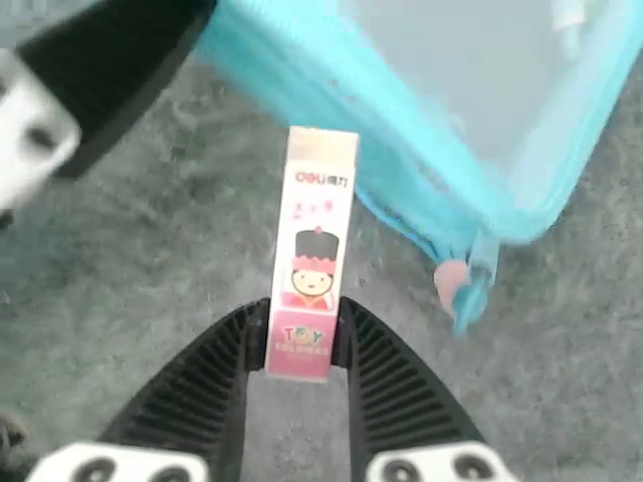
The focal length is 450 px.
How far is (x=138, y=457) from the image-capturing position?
7.3cm

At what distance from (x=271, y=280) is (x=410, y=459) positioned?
0.143 meters

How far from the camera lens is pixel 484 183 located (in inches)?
4.92

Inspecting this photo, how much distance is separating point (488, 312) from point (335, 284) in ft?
0.448

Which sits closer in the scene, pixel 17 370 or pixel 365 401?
pixel 365 401

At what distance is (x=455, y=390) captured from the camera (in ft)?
0.763

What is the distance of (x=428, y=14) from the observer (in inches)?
7.50

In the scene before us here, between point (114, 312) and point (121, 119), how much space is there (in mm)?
145

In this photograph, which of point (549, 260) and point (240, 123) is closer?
point (240, 123)

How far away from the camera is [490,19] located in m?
0.192

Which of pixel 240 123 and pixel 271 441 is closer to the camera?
pixel 240 123

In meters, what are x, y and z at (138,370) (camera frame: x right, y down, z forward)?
(-0.093, 0.062, 0.219)

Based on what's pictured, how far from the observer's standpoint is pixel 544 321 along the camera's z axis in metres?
0.227

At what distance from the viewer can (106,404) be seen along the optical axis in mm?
222

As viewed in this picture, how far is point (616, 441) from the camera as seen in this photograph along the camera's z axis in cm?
24.6

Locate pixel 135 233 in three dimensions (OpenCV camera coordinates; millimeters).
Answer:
(-88, -4, 203)

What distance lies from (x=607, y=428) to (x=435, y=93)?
199mm
